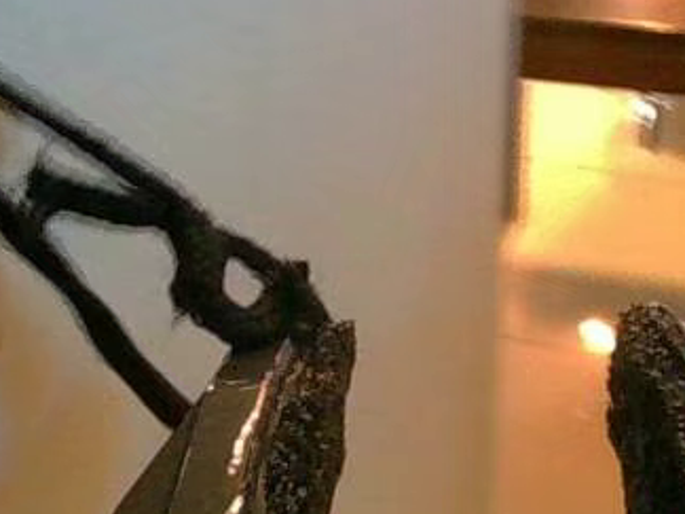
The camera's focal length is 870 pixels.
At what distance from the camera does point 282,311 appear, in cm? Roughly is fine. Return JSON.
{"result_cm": 10}
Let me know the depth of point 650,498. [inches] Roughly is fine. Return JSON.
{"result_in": 3}
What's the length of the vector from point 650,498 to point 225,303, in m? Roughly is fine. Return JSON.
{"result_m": 0.06}
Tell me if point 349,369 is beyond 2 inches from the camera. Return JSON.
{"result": true}
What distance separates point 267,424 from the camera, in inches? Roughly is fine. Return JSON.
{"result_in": 3}
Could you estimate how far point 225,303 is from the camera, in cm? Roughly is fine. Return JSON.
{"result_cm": 11}
